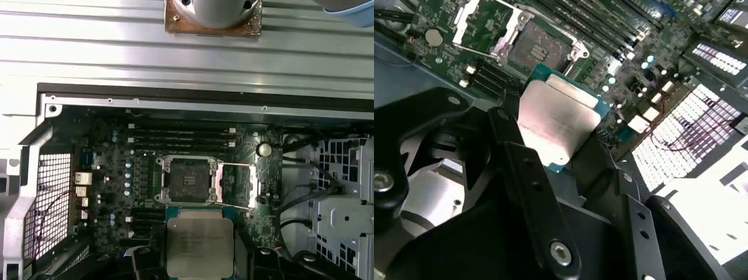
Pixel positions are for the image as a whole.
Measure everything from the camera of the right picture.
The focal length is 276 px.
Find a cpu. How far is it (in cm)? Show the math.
Position in the image: (558, 116)
Edges: (522, 94), (583, 142)
Apparent size = √((583 - 522)² + (142 - 94)²) = 78 px
Physical size ≈ 4.2 cm
Distance = focal length × physical size / apparent size = 276 × 4.2 / 78 = 14.9 cm
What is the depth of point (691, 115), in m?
0.287
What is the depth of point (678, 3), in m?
0.242
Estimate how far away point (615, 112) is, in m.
0.361
